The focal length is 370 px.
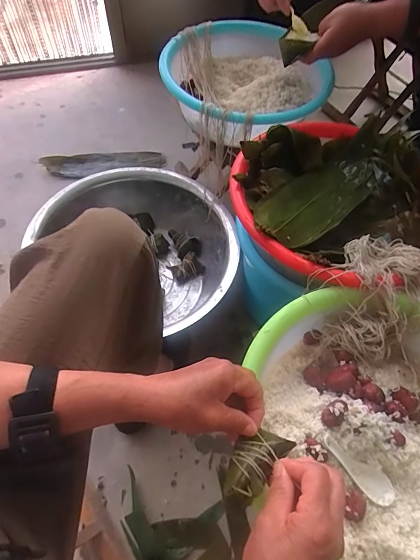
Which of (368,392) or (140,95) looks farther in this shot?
(140,95)

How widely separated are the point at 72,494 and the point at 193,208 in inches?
32.50

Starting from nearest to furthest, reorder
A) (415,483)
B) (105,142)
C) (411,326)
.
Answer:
(415,483), (411,326), (105,142)

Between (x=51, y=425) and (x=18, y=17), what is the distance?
7.988 ft

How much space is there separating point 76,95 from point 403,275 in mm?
1338

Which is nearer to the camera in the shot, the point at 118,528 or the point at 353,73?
the point at 118,528

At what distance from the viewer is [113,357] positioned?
1.307 ft

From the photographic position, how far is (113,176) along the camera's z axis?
3.065 feet

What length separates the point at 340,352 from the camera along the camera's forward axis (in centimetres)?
52.4

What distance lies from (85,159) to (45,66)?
63.3 cm

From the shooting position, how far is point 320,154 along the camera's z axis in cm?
73.4

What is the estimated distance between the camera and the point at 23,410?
0.29 meters

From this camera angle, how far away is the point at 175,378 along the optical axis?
34.3 centimetres

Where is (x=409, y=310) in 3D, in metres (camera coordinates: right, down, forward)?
(0.284, 0.043, 0.521)

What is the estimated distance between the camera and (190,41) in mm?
913

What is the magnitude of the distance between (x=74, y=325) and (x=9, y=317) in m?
0.06

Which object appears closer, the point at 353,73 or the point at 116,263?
the point at 116,263

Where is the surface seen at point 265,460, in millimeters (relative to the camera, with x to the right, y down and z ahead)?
(53, 174, 353)

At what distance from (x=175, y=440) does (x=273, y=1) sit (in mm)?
935

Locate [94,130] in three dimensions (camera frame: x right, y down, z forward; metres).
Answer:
(-0.425, -0.548, 1.344)

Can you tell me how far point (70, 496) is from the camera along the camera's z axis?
0.33 metres

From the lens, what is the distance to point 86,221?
399 mm

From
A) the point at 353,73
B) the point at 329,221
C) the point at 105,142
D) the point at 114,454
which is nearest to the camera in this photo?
the point at 329,221
